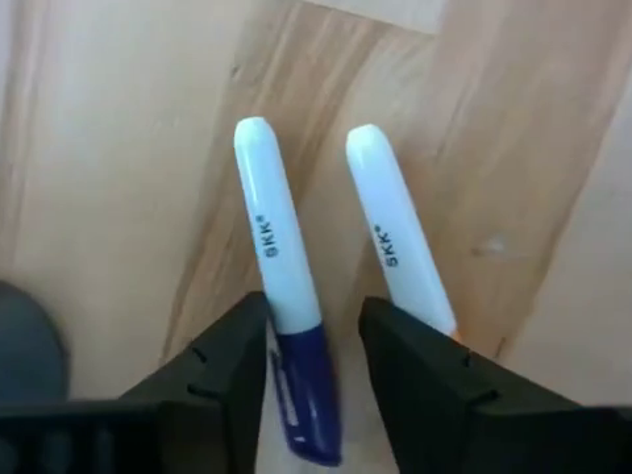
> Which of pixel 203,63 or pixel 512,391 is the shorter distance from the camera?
Pixel 512,391, by the look of it.
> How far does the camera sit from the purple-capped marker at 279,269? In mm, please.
Looks like 97 millimetres.
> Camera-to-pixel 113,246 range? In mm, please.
Approximately 108 millimetres.
